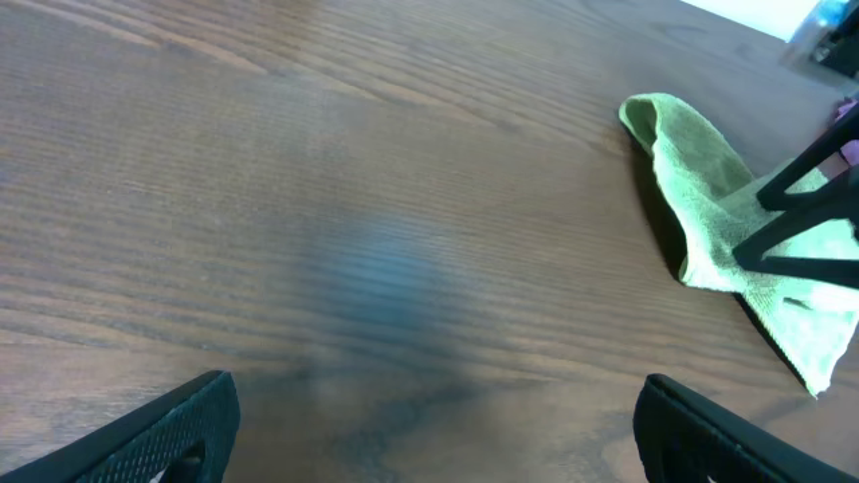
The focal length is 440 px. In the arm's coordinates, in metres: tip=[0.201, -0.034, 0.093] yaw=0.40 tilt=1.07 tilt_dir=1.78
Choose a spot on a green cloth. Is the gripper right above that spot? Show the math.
Green cloth: pixel (807, 309)
Where the gripper would land: (347, 458)
Error right in the picture ~ 0.325 m
Error up in the picture ~ 0.111 m
Picture right, in the arm's axes = (cos(yaw), sin(yaw)) = (cos(0.40), sin(0.40)) = (0.921, 0.389)
Picture up, in the arm's axes = (-sin(yaw), cos(yaw)) = (-0.389, 0.921)
Move = error right * picture right + error up * picture up = 0.325 * (0.921, 0.389) + 0.111 * (-0.389, 0.921) = (0.256, 0.229) m
Goal = tip + move = (0.201, -0.034) + (0.256, 0.229) = (0.457, 0.195) m
Distance to move = sqrt(0.256**2 + 0.229**2) = 0.343 m
Lined up (within 0.02 m)? 0.343 >= 0.02, so no
